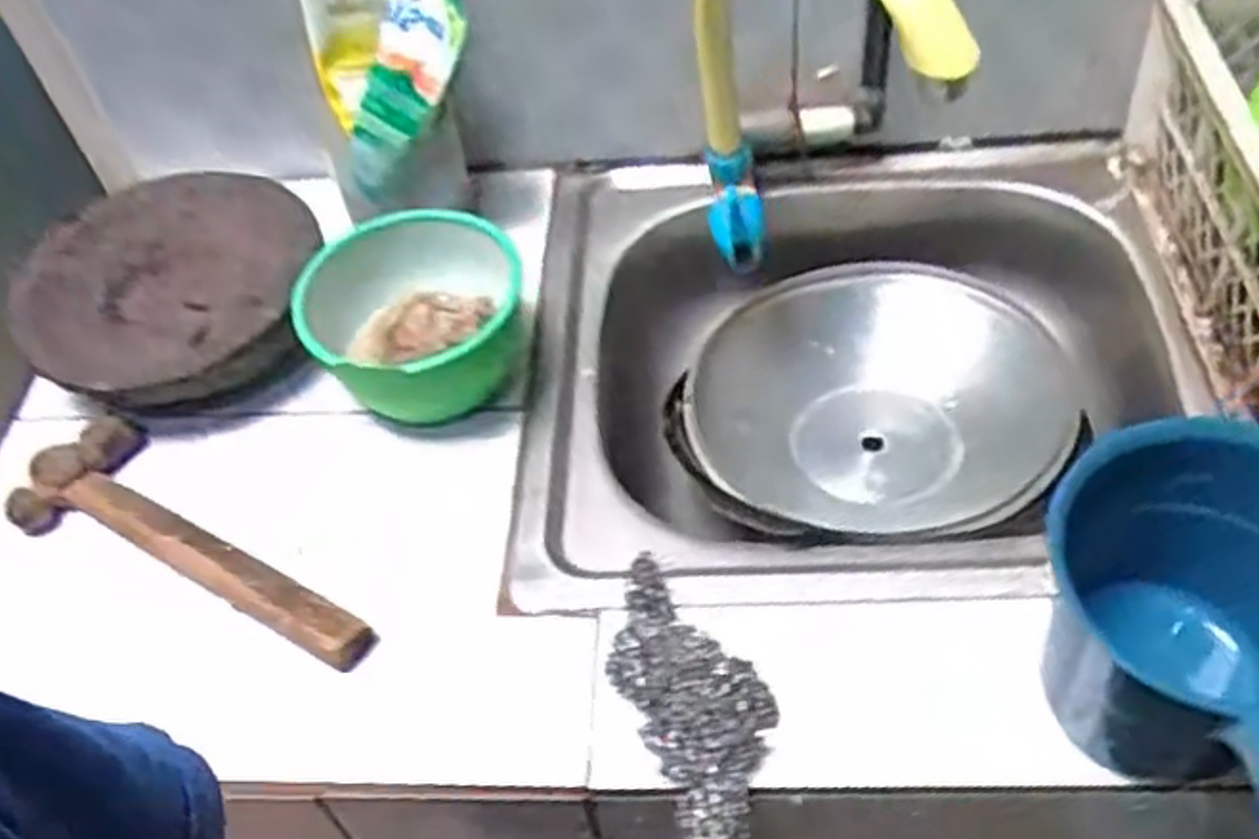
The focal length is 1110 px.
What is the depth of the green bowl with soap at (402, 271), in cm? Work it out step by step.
Edges: (291, 319), (527, 319)
True span parallel to the image plane ≈ 14.6 cm
Span in the image = 527 − 291 = 236 px
Distance = focal length × true span / span in the image = 1110 × 14.6 / 236 = 68.7 cm
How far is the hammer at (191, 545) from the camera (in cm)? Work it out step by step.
Edges: (16, 489), (375, 645)
True span parallel to the image plane ≈ 22.2 cm
Span in the image = √((375 − 16)² + (645 − 489)²) = 391 px
Distance = focal length × true span / span in the image = 1110 × 22.2 / 391 = 63.0 cm
